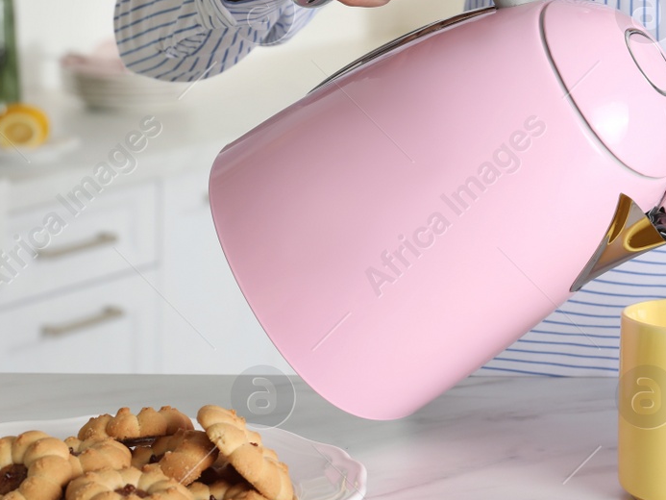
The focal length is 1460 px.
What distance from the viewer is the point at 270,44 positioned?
3.19 feet

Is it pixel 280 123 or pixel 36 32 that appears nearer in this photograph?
pixel 280 123

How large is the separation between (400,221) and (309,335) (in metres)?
0.07

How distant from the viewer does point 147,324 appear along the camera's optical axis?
2292 mm

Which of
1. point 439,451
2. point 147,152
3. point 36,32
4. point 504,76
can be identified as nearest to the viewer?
point 504,76

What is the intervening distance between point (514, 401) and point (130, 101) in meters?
1.58

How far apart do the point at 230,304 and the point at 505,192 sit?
6.06ft

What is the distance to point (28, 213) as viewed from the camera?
195cm

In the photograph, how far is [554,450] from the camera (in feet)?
2.67

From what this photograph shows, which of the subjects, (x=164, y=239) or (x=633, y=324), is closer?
(x=633, y=324)

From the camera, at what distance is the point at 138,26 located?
39.9 inches

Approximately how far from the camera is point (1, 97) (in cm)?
220

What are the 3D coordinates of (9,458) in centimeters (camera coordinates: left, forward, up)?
(15, 69, -9)

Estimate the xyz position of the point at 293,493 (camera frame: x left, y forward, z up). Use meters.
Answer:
(0.02, 0.69, -0.11)

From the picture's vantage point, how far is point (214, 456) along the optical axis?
0.69m

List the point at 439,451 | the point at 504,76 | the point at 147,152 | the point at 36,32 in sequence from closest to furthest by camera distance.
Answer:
1. the point at 504,76
2. the point at 439,451
3. the point at 147,152
4. the point at 36,32

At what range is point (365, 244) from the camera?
0.62 meters

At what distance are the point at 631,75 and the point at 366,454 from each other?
0.29 m

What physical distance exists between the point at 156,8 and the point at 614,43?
1.47ft

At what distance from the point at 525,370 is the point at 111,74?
144 cm

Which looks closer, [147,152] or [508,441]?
[508,441]

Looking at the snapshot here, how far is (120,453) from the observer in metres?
0.67

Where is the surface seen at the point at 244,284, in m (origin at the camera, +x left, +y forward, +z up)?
(0.04, 0.64, -0.01)
